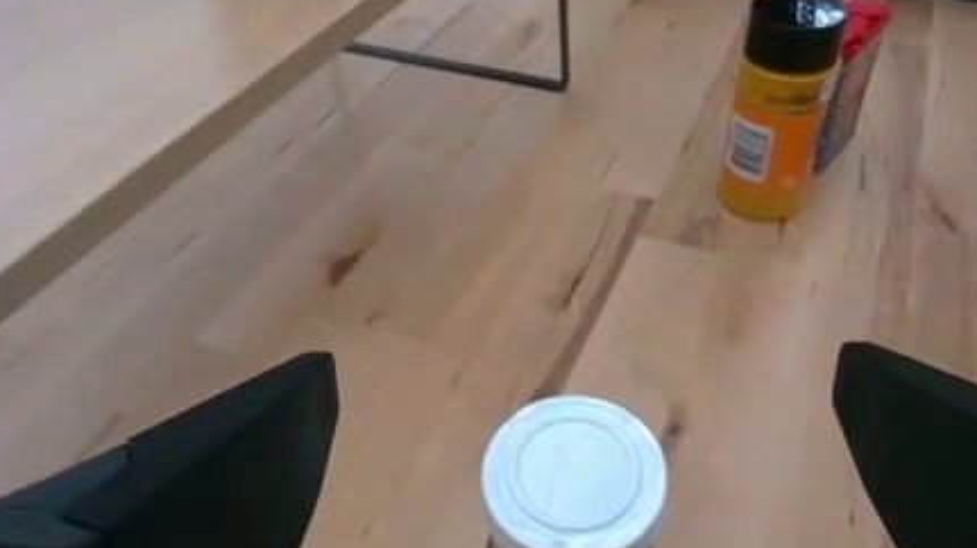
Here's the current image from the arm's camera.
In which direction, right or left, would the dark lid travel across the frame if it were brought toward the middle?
Left.
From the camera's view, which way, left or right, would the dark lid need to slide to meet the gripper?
Left.
